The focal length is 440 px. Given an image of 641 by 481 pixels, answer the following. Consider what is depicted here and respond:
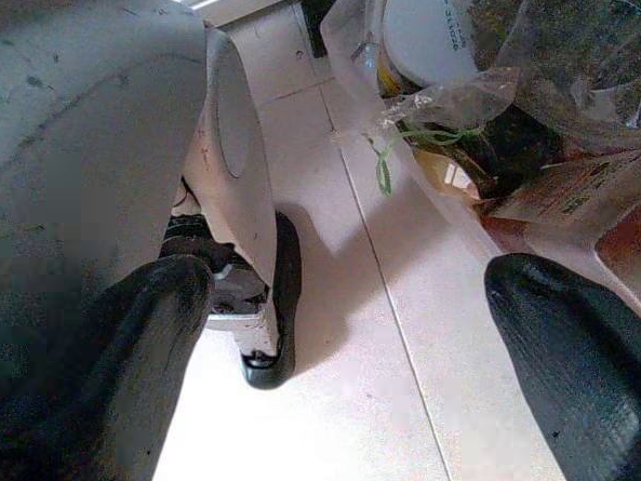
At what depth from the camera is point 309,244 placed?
595mm

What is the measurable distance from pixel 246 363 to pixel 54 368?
0.451 metres

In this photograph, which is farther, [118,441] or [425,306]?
[425,306]

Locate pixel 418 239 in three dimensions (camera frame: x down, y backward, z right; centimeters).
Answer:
(-0.2, -55.2, 12.4)

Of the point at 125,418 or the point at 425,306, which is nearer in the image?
the point at 125,418

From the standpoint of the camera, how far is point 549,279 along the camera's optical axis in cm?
7.9

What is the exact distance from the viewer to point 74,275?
0.084 meters

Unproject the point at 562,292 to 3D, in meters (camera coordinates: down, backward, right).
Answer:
(0.009, -0.075, 0.042)

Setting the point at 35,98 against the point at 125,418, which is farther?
the point at 35,98

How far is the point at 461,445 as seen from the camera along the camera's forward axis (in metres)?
0.526

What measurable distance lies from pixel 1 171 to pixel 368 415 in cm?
53.8

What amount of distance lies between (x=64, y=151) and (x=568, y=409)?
10.4cm

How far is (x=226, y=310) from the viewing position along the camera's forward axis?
0.318m

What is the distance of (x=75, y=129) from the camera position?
9.1 cm

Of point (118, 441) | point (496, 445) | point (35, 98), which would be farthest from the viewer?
point (496, 445)

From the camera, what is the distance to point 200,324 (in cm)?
9.9

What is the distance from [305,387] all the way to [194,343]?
1.608 feet

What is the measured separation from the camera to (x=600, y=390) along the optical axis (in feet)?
0.214

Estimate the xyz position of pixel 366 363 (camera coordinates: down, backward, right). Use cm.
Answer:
(15.5, -55.3, 5.8)

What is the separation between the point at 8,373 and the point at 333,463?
550 millimetres

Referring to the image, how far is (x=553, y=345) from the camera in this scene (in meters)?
0.076

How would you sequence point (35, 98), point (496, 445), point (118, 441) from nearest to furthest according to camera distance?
point (118, 441), point (35, 98), point (496, 445)
